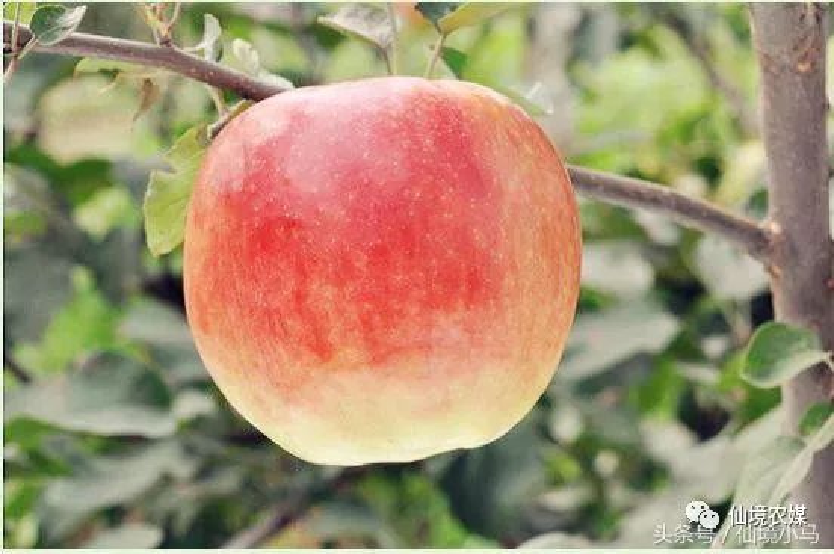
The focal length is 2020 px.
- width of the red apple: 0.084 m
